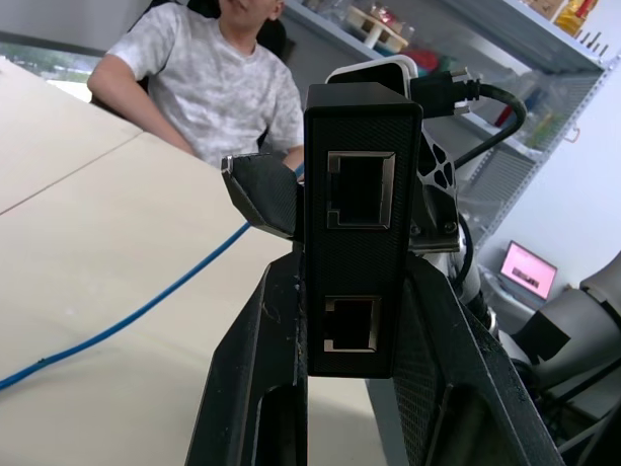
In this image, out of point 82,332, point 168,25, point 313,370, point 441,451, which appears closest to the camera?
point 441,451

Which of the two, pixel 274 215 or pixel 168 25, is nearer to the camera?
pixel 274 215

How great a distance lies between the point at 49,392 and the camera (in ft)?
0.72

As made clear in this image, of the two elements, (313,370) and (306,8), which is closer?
(313,370)

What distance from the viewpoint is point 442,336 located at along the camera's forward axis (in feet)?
0.21

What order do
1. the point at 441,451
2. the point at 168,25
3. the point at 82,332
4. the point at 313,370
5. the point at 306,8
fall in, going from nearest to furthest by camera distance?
the point at 441,451, the point at 313,370, the point at 82,332, the point at 168,25, the point at 306,8

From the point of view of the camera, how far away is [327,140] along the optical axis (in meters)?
0.08

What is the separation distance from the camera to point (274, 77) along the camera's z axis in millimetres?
1037

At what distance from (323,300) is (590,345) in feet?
1.07

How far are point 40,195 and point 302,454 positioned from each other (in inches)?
16.14

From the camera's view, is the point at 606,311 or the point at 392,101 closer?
the point at 392,101

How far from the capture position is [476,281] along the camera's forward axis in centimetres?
27.3

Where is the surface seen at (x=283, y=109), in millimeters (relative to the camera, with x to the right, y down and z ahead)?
(-73, -330, 1072)

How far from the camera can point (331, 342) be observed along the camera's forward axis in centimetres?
9.1

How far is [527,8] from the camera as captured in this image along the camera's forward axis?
4.458 feet

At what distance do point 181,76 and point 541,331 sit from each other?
2.984 ft

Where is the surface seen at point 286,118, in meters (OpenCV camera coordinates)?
(-0.066, -0.310, 1.080)

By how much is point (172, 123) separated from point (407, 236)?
3.287 ft

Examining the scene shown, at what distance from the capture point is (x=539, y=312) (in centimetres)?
34.7

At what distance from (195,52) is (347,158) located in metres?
0.99

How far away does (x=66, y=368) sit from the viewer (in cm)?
23.6

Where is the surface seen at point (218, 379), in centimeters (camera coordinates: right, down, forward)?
(-1.4, 2.3, 6.1)

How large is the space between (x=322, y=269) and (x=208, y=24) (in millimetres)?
1013
